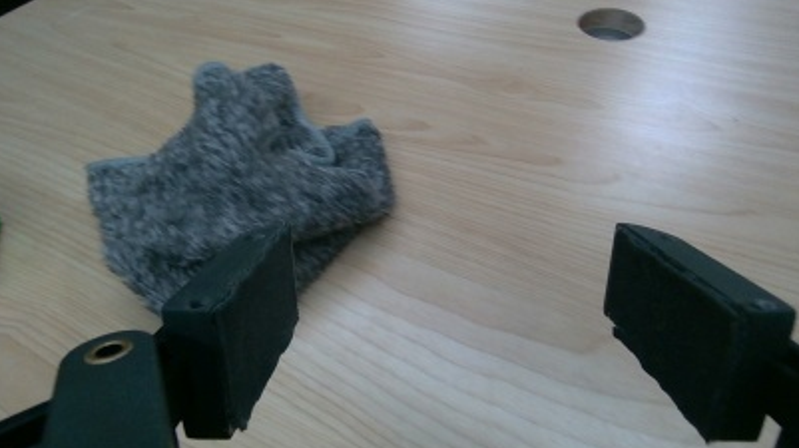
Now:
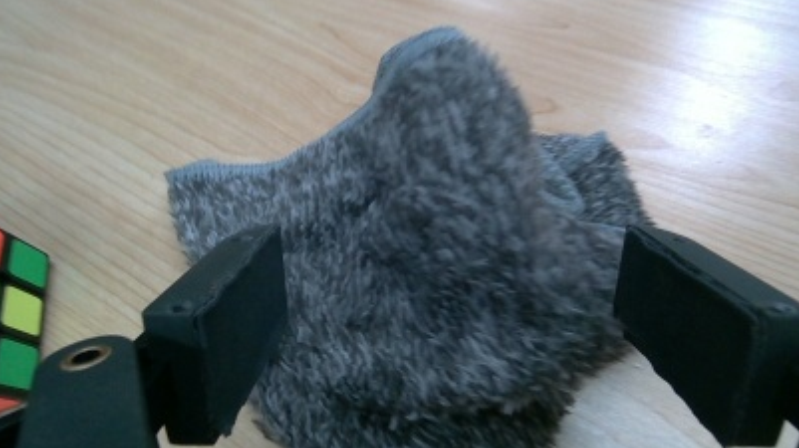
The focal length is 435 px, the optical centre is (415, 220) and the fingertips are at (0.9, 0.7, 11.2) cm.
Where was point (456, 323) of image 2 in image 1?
[216, 210]
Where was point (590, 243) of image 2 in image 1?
[309, 172]
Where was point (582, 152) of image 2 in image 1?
[349, 131]
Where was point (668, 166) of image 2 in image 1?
[424, 139]
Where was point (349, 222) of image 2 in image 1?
[181, 175]
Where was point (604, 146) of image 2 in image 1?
[363, 127]
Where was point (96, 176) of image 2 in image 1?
[43, 179]
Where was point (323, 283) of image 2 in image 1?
[158, 204]
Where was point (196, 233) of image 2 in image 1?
[100, 197]
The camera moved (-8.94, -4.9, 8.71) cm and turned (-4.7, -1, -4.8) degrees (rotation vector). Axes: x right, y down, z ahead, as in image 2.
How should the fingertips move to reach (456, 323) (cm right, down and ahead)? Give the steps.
In image 1: (216, 210)
Lens distortion: small
Corrected for the turn = (216, 210) rotated by (4.7, 1, 4.8) degrees = (227, 158)
Shift in x = 227 - 456 = -229 px
Pixels from centre = 227 - 415 = -188 px
Depth = (focal length · move right - pixels from centre · move ahead) / shift = (435 · (-8.94) - (-188) · 8.71) / (-229) = (-3888.9 - (-1637.48)) / (-229) = -2251.42 / (-229) = 9.8 cm
Right of the camera = (x - centre x) · depth / focal length = (456 - 415) · 9.8 / 435 = 0.9 cm
Down from the camera = (y - centre y) · depth / focal length = (323 - 220) · 9.8 / 435 = 2.3 cm
Offset = (right, down, depth) - fingertips = (0.9, 2.3, 9.8) - (0.9, 0.7, 11.2) = (0.0, 1.6, -1.4) cm
Would closing now pinch that exact spot? maybe
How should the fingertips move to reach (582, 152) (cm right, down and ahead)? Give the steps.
In image 1: (349, 131)
Lens distortion: small
Corrected for the turn = (349, 131) rotated by (4.7, 1, 4.8) degrees = (365, 88)
Shift in x = 365 - 582 = -217 px
Pixels from centre = 365 - 415 = -50 px
Depth = (focal length · move right - pixels from centre · move ahead) / shift = (435 · (-8.94) - (-50) · 8.71) / (-217) = (-3888.9 - (-435.5)) / (-217) = -3453.4 / (-217) = 15.9 cm
Right of the camera = (x - centre x) · depth / focal length = (582 - 415) · 15.9 / 435 = 6.1 cm
Down from the camera = (y - centre y) · depth / focal length = (152 - 220) · 15.9 / 435 = -2.5 cm
Offset = (right, down, depth) - fingertips = (6.1, -2.5, 15.9) - (0.9, 0.7, 11.2) = (5.2, -3.2, 4.7) cm
Would closing now pinch that exact spot? no
